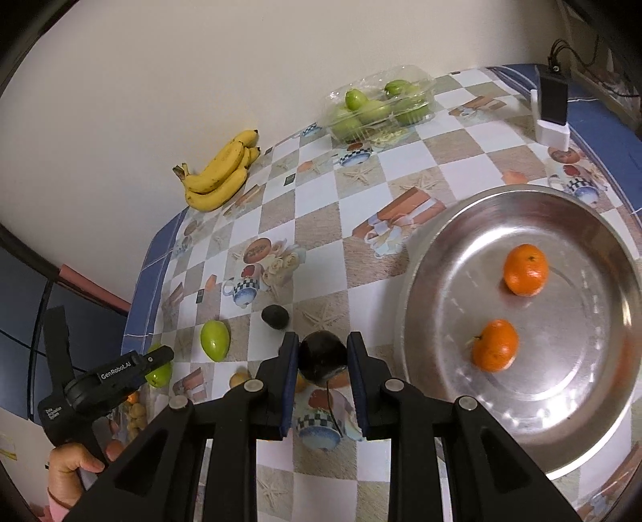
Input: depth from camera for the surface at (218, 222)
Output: 45.4 cm from the camera.
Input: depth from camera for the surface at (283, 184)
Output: 38.2 cm from the camera.
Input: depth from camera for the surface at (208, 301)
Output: 36.3 cm from the camera.
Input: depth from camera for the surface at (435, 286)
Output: 18.8 cm from the camera.
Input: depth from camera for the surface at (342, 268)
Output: 25.9 cm from the camera.
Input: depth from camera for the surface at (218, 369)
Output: 29.3 cm from the camera.
